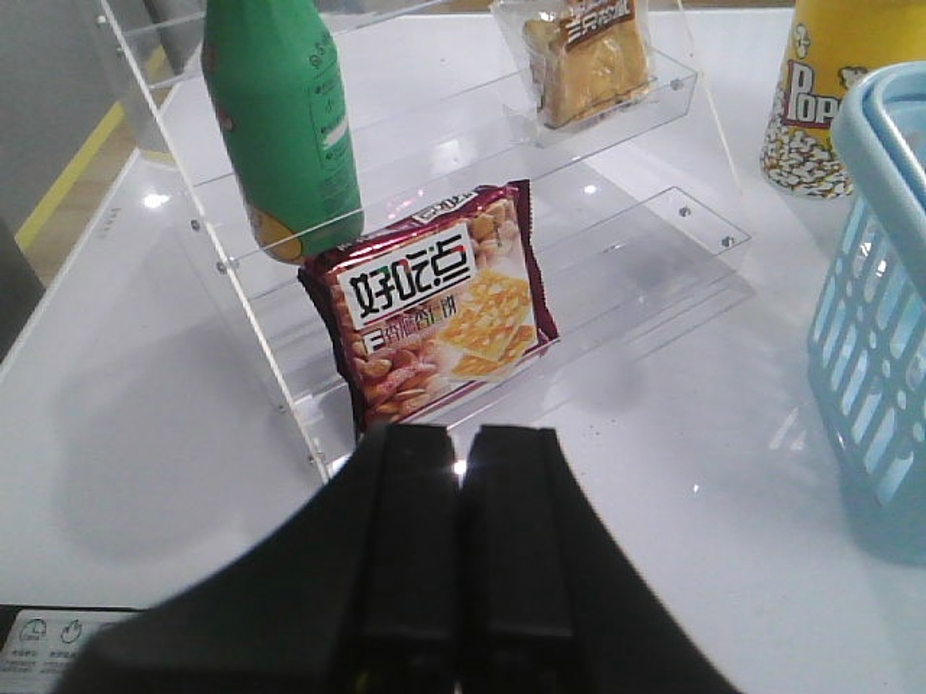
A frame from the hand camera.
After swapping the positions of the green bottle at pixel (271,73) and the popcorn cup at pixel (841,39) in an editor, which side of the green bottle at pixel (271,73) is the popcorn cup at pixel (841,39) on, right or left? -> left
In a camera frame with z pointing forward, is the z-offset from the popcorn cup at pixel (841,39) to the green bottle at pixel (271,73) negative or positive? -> negative
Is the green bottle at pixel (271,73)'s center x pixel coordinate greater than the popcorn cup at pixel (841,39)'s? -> no
